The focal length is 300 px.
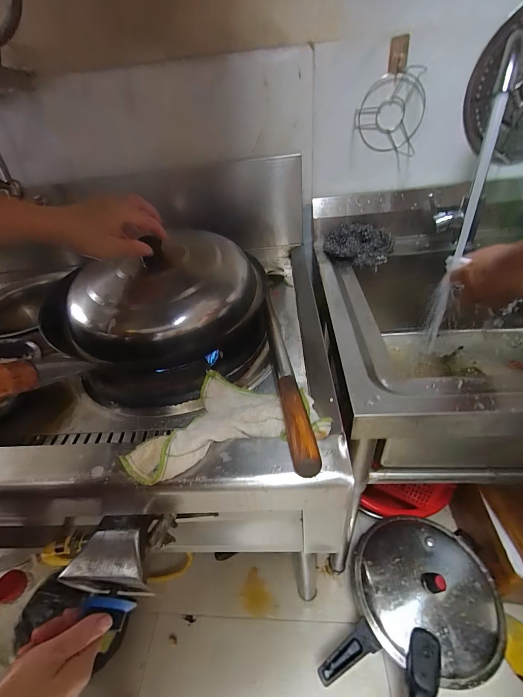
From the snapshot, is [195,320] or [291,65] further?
[291,65]

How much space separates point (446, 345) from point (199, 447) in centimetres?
76.3

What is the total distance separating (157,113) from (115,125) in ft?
0.341

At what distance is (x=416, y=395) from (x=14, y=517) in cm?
61.5

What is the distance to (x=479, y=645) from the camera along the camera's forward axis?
1.990ft

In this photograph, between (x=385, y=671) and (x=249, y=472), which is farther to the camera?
(x=385, y=671)

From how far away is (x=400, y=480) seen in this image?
0.550m

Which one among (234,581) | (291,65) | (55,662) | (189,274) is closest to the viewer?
(55,662)

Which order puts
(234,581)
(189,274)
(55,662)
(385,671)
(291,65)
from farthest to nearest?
(234,581)
(385,671)
(291,65)
(189,274)
(55,662)

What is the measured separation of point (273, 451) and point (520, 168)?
853 millimetres

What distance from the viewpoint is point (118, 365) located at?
0.424 metres

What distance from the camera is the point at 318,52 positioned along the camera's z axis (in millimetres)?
581

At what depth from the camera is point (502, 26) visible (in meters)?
0.550

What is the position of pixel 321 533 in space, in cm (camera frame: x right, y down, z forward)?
(8.7, 26.7, 44.0)

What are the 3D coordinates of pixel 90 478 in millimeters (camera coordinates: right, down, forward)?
(-185, 141, 330)

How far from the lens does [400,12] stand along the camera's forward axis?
52.3 centimetres

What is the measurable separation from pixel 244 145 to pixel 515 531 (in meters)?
1.168

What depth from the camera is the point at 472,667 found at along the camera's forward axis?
0.592 m

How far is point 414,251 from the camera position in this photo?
72.5 cm

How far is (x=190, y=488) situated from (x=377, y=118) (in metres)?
0.777

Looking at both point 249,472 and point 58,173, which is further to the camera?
point 58,173

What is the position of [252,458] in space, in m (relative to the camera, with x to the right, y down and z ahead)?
(-0.010, 0.118, 0.327)

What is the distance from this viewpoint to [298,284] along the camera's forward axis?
0.710 metres
